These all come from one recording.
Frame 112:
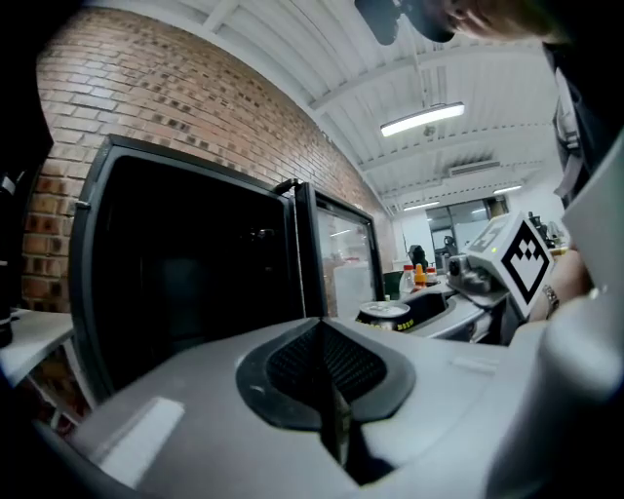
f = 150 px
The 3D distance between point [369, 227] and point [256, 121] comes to 3 ft.
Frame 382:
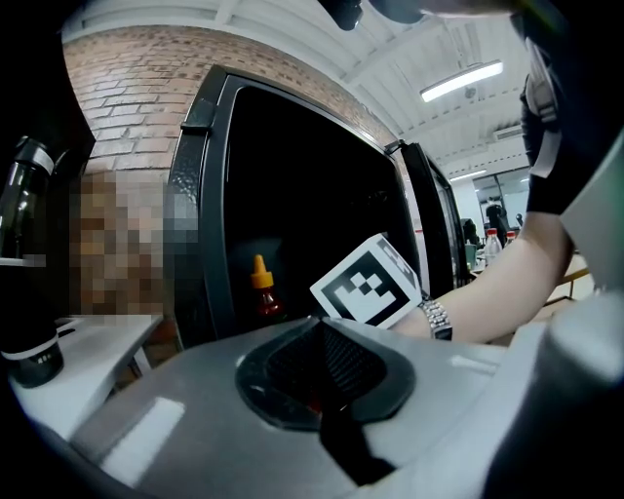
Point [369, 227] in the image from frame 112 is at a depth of 2 ft.
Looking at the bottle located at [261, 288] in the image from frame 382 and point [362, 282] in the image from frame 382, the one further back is the bottle located at [261, 288] in the image from frame 382.
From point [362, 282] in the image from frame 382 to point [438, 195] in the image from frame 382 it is 1 ft.
